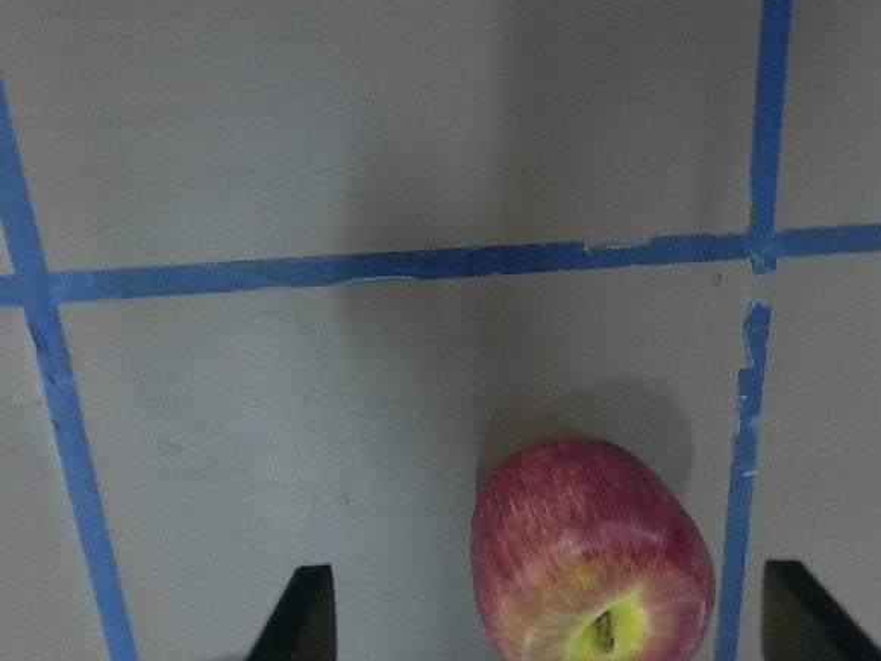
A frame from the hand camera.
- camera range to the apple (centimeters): 20
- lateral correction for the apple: right
